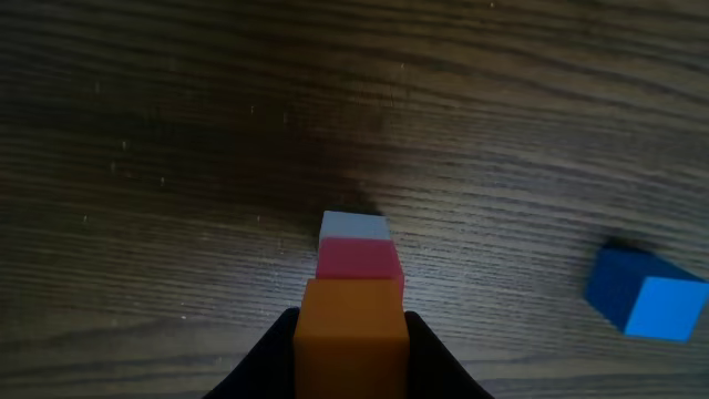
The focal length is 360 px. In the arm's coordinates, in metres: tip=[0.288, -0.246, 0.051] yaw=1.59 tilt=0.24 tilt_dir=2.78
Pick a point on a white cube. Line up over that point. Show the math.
White cube: at (355, 225)
Going straight down, the gripper lands at: (347, 333)
Gap right in the image ≈ 0.004 m
Gap up in the image ≈ 0.014 m
Image right, in the arm's axes = (cos(yaw), sin(yaw)) = (cos(1.59), sin(1.59)) = (-0.019, 1.000)
Image up, in the arm's axes = (-sin(yaw), cos(yaw)) = (-1.000, -0.019)
Move = gap right × image right + gap up × image up = 0.004 × (-0.019, 1.000) + 0.014 × (-1.000, -0.019) = (-0.014, 0.004) m
Target = tip + move = (0.288, -0.246) + (-0.014, 0.004) = (0.274, -0.242) m
Distance to move = √((-0.014)² + 0.004²) = 0.015 m
Lined up before moving (within 0.02 m)? 0.015 < 0.02, so yes
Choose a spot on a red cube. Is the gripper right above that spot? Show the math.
Red cube: at (360, 257)
Going straight down, the gripper lands at: (347, 333)
Gap right in the image ≈ 0.004 m
Gap up in the image ≈ 0.012 m
Image right, in the arm's axes = (cos(yaw), sin(yaw)) = (cos(1.59), sin(1.59)) = (-0.019, 1.000)
Image up, in the arm's axes = (-sin(yaw), cos(yaw)) = (-1.000, -0.019)
Move = gap right × image right + gap up × image up = 0.004 × (-0.019, 1.000) + 0.012 × (-1.000, -0.019) = (-0.012, 0.004) m
Target = tip + move = (0.288, -0.246) + (-0.012, 0.004) = (0.276, -0.242) m
Distance to move = √((-0.012)² + 0.004²) = 0.013 m
Lined up (within 0.02 m)? 0.013 < 0.02, so yes
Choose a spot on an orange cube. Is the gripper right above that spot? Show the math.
Orange cube: at (351, 323)
Going straight down, the gripper lands at: (347, 333)
Gap right in the image ≈ 0.000 m
Gap up in the image ≈ 0.010 m
Image right, in the arm's axes = (cos(yaw), sin(yaw)) = (cos(1.59), sin(1.59)) = (-0.019, 1.000)
Image up, in the arm's axes = (-sin(yaw), cos(yaw)) = (-1.000, -0.019)
Move = gap right × image right + gap up × image up = 0.000 × (-0.019, 1.000) + 0.010 × (-1.000, -0.019) = (-0.010, 0.000) m
Target = tip + move = (0.288, -0.246) + (-0.010, 0.000) = (0.278, -0.246) m
Distance to move = √((-0.010)² + 0.000²) = 0.010 m
Lined up (within 0.02 m)? 0.010 < 0.02, so yes
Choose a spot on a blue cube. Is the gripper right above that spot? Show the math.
Blue cube: at (648, 293)
Going straight down, the gripper lands at: (347, 333)
Gap right in the image ≈ 0.115 m
Gap up in the image ≈ -0.009 m (as if seen from straight overhead; perspective puts the point's pixel above the landing spot)
Image right, in the arm's axes = (cos(yaw), sin(yaw)) = (cos(1.59), sin(1.59)) = (-0.019, 1.000)
Image up, in the arm's axes = (-sin(yaw), cos(yaw)) = (-1.000, -0.019)
Move = gap right × image right + gap up × image up = 0.115 × (-0.019, 1.000) + (-0.009) × (-1.000, -0.019) = (0.007, 0.115) m
Target = tip + move = (0.288, -0.246) + (0.007, 0.115) = (0.295, -0.131) m
Distance to move = √(0.007² + 0.115²) = 0.115 m
Lined up (within 0.02 m)? 0.115 ≥ 0.02, so no
